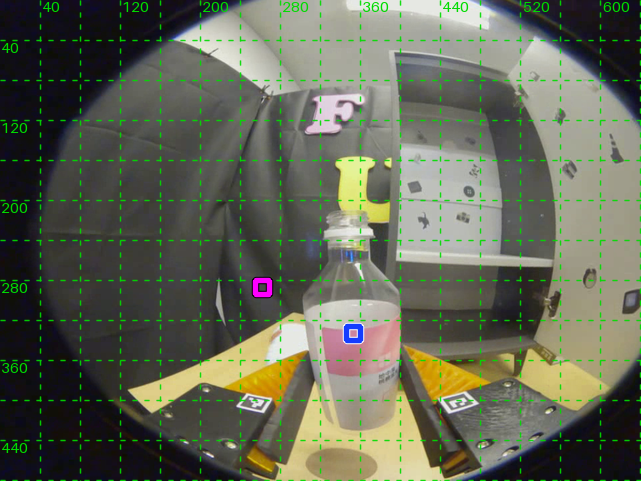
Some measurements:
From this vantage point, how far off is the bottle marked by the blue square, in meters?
The distance between the lens and the bottle marked by the blue square is 0.096 m.
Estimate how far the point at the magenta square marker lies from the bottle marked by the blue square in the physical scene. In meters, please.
The direct distance between the bottle marked by the blue square and the point at the magenta square marker works out to 0.938 m.
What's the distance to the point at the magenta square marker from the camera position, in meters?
The point at the magenta square marker has a depth from the camera of 0.964 m.
